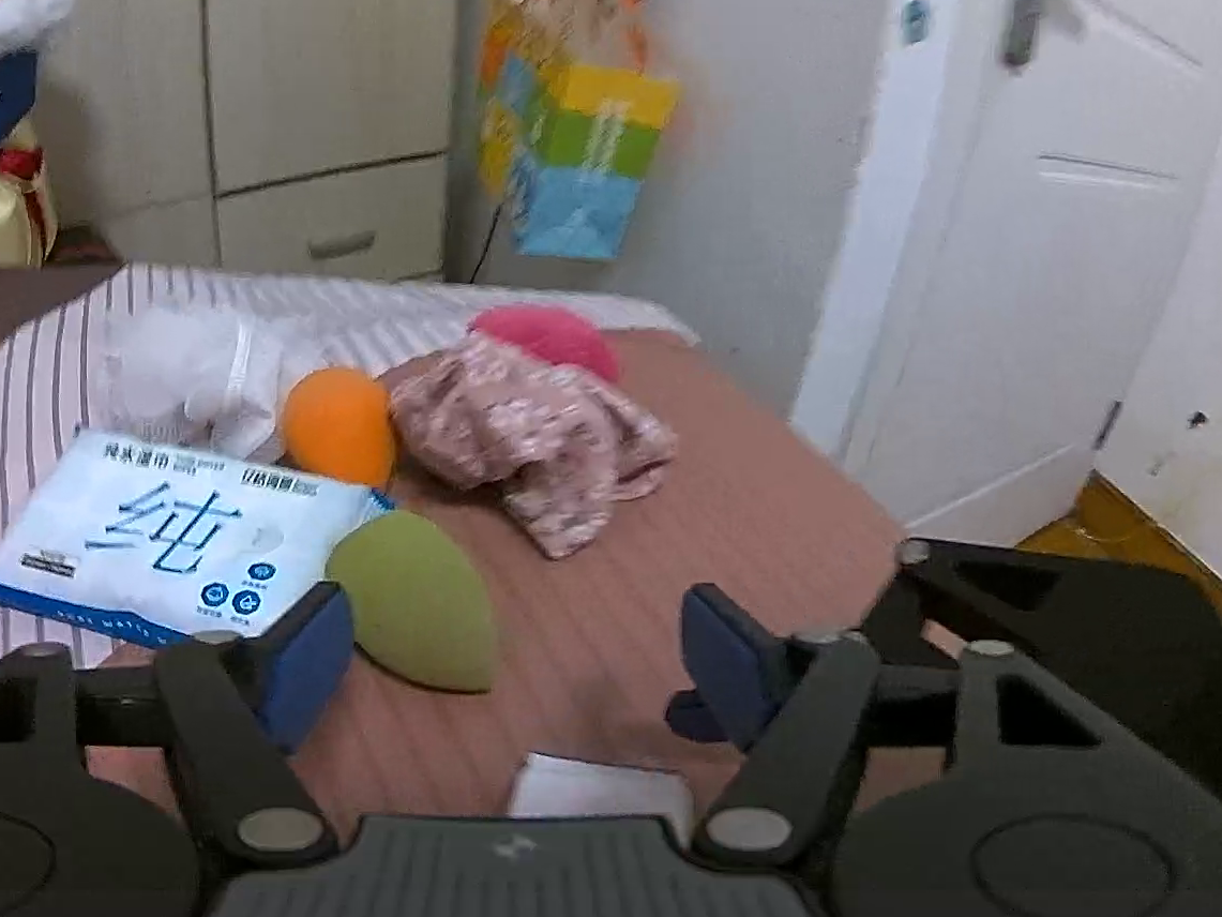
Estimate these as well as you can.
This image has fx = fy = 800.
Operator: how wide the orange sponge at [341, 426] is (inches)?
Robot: 1.6 inches
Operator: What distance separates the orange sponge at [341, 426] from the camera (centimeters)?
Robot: 26.2 centimeters
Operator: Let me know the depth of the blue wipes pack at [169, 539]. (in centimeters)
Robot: 22.6 centimeters
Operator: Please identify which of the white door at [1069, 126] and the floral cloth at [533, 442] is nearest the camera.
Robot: The floral cloth
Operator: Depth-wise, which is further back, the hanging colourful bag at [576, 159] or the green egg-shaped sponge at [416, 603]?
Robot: The hanging colourful bag
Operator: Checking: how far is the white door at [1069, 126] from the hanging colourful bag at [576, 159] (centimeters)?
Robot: 52.9 centimeters
